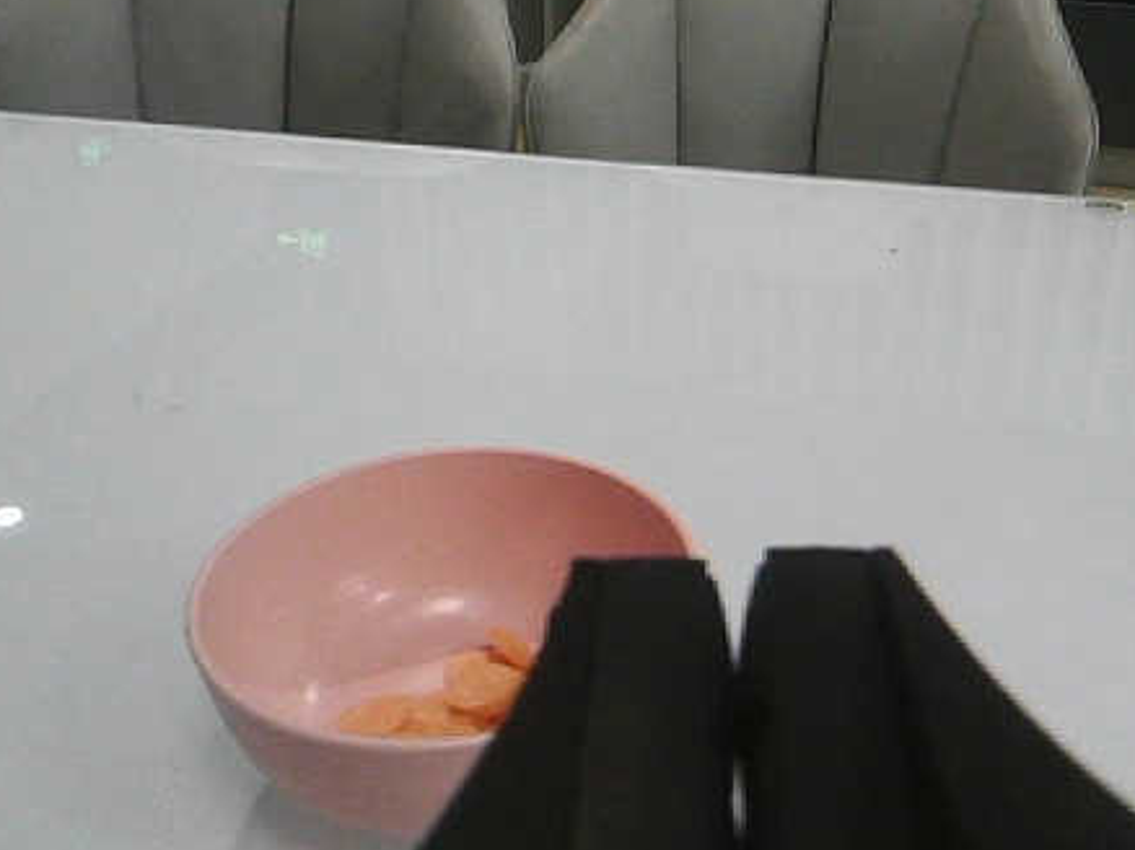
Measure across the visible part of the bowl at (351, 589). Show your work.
Real span ≈ 12.6 cm
Edge pixels: (252, 760), (543, 457)
Apparent span = √((543 - 252)² + (760 - 457)²) = 420 px
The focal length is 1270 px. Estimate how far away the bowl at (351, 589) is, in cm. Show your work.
Depth = focal length · real span / apparent span = 1270 · 12.6 / 420 = 38.1 cm
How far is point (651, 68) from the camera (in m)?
1.137
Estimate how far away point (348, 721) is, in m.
0.359
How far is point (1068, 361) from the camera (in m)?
0.627
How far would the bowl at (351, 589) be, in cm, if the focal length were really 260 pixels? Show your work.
Depth = focal length · real span / apparent span = 260 · 12.6 / 420 = 7.8 cm
